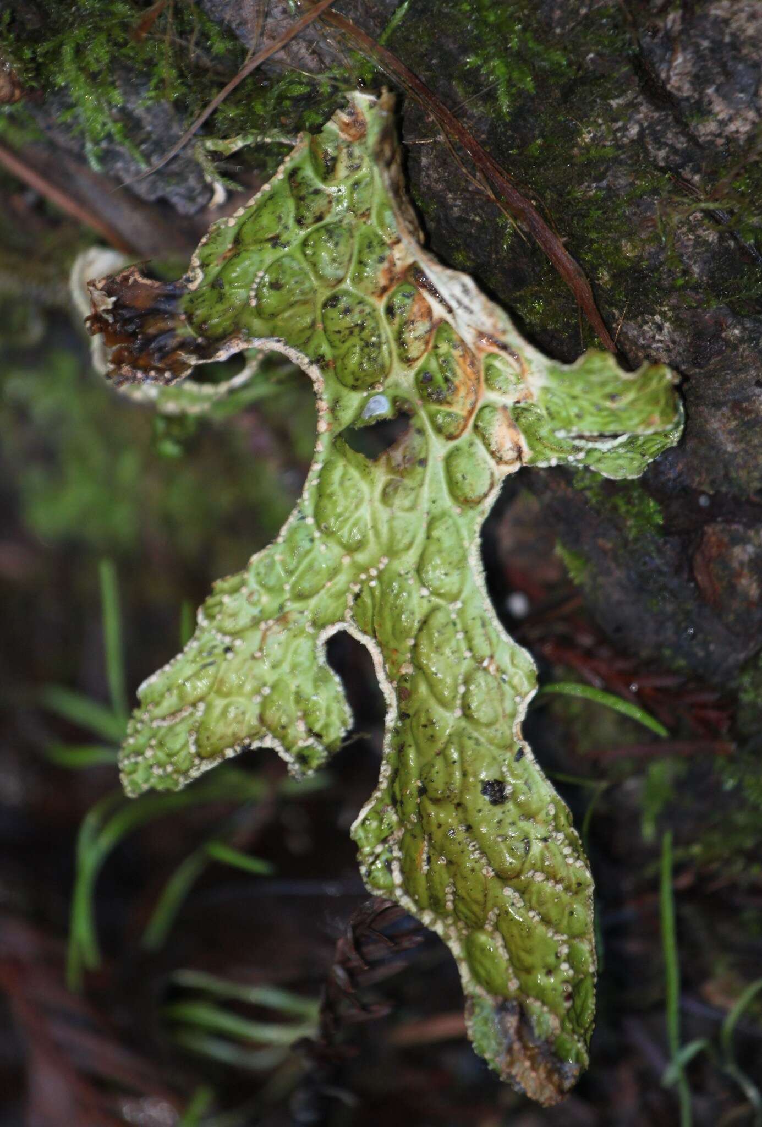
Q1. Next: overall length of the lung lichen.
A1. 10.1 cm.

Q2. the lung lichen broader than 3 cm
Answer yes or no.
A2. Yes.

